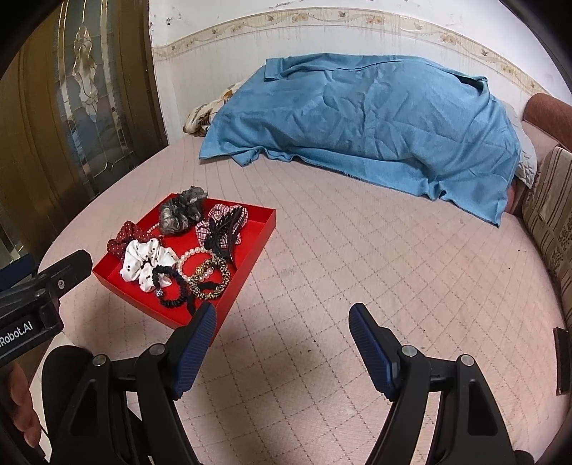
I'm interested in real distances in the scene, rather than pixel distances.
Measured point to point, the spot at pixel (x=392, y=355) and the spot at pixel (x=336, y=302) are 20.9 cm apart.
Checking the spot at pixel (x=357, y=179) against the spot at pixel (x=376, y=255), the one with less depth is the spot at pixel (x=376, y=255).
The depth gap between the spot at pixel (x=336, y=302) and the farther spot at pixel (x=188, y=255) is 4.7 cm.
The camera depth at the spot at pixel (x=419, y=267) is 30.7 cm.
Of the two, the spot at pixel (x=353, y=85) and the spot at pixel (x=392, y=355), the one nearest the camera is the spot at pixel (x=392, y=355).
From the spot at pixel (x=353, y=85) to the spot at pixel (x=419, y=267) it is 56.1 cm.
